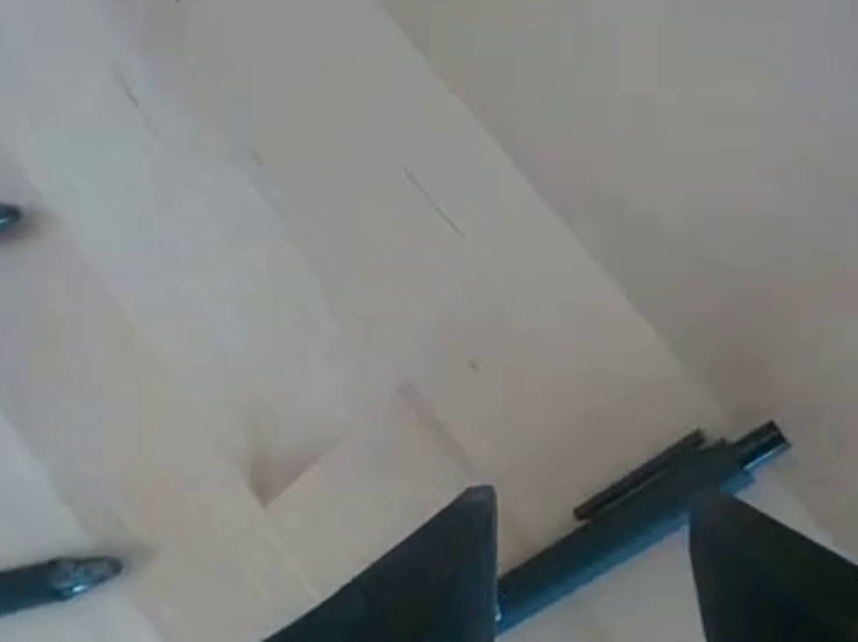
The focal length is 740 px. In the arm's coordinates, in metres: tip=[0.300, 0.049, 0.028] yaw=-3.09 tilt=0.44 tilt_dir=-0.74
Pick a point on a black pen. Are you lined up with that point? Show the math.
Black pen: at (641, 518)
Going straight down, the gripper lands at: (651, 476)
Error right in the image ≈ -0.001 m
Error up in the image ≈ -0.009 m
Image right, in the arm's axes = (cos(yaw), sin(yaw)) = (cos(-3.09), sin(-3.09)) = (-0.999, -0.052)
Image up, in the arm's axes = (-sin(yaw), cos(yaw)) = (0.052, -0.999)
Move = error right × image right + error up × image up = -0.001 × (-0.999, -0.052) + (-0.009) × (0.052, -0.999) = (0.001, 0.009) m
Target = tip + move = (0.300, 0.049) + (0.001, 0.009) = (0.301, 0.058) m
Distance to move = √(0.001² + 0.009²) = 0.009 m
Lined up (within 0.02 m)? 0.009 < 0.02, so yes
